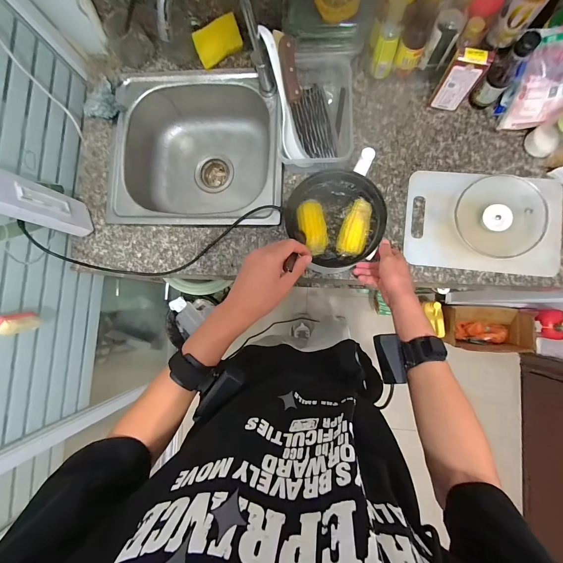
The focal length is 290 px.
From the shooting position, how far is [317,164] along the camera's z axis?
0.590 metres

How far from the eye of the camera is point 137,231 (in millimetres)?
649

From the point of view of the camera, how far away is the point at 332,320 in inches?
33.66

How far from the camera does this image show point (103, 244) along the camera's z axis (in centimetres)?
65.7

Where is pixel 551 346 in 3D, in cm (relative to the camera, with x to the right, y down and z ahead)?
(109.2, 26.1, 115.3)

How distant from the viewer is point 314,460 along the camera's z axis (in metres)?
0.250

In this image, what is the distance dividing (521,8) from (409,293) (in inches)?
22.22

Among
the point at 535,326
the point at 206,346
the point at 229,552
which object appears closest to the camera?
the point at 229,552

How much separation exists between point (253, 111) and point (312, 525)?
0.920 meters

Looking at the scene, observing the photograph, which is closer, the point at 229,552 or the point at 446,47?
the point at 229,552

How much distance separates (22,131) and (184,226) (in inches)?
14.45

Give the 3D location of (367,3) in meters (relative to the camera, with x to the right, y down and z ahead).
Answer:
(0.158, -0.512, 0.525)

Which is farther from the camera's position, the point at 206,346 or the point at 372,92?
the point at 372,92

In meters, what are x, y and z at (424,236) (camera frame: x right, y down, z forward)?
(0.294, -0.092, 0.587)

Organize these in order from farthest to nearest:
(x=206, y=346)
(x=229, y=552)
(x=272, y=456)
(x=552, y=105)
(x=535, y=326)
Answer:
(x=535, y=326)
(x=552, y=105)
(x=206, y=346)
(x=272, y=456)
(x=229, y=552)

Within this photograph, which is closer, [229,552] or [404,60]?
[229,552]

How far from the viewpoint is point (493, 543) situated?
10.16 inches

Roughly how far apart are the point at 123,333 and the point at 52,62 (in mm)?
1019

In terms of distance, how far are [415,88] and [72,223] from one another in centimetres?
79.4

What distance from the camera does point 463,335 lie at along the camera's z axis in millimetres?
1230

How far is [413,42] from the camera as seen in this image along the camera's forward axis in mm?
540

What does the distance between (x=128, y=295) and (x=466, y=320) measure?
53.72 inches

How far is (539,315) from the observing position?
1055mm
